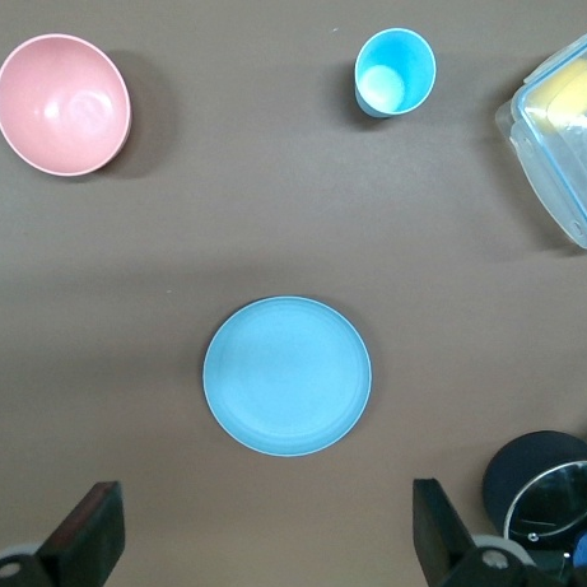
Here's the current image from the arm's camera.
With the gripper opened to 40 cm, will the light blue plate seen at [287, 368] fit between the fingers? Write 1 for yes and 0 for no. 1
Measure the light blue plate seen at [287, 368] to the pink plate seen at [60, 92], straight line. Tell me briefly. approx 40.1 cm
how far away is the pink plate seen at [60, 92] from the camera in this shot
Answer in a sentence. That's 53.1 cm.
